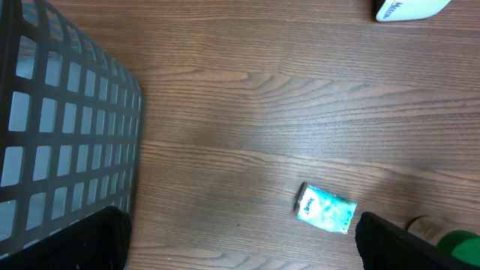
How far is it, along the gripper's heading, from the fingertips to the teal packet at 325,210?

The teal packet at 325,210 is 19.1 cm ahead.

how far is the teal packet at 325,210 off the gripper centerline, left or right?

11.9 cm right, roughly.

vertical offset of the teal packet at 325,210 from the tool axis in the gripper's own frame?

Move 17.3 cm down.

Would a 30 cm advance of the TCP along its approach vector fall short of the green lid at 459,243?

No

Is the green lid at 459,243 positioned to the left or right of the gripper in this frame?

Right, judging by the image.

